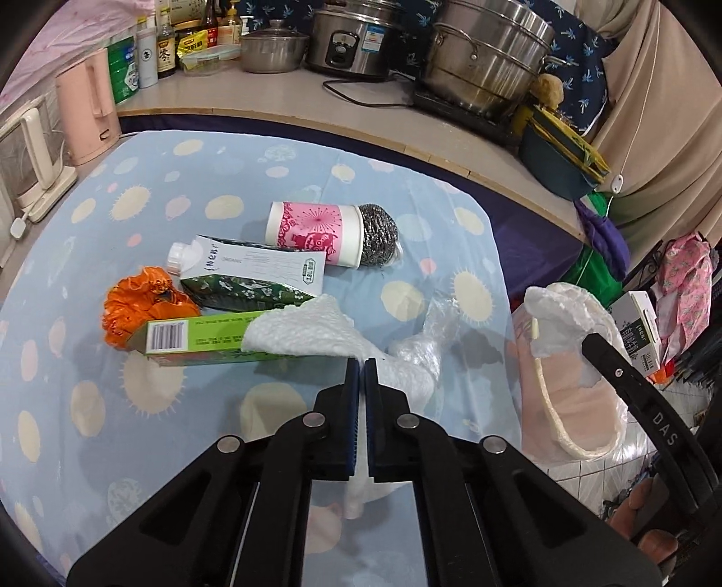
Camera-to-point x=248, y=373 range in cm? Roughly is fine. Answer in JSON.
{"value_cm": 20}
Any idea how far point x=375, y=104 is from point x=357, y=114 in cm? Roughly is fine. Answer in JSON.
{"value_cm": 7}
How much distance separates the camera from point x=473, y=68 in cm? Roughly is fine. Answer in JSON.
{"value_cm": 40}
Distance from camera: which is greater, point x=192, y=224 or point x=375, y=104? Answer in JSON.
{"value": "point x=375, y=104"}
